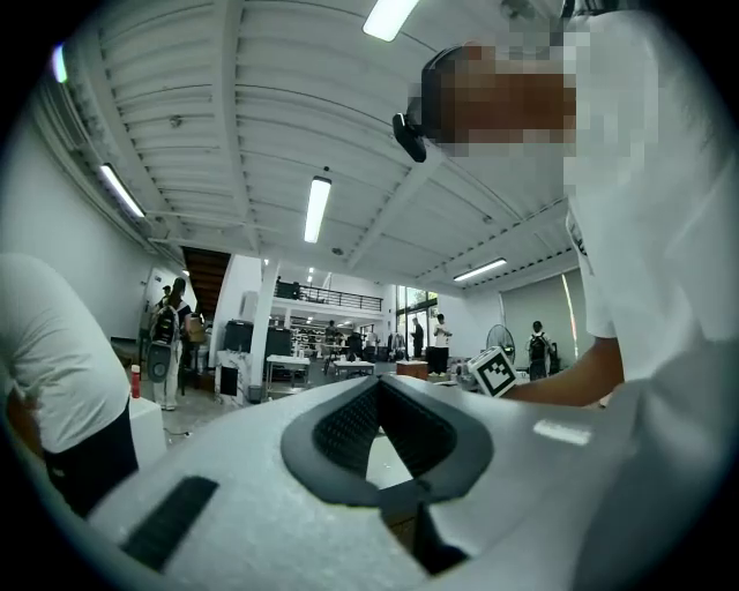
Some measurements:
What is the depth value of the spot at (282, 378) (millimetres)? 2895
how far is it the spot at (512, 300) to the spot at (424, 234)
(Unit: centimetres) 327.8
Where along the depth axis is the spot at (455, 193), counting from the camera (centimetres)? 187.6
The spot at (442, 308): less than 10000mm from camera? yes
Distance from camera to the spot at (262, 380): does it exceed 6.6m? no
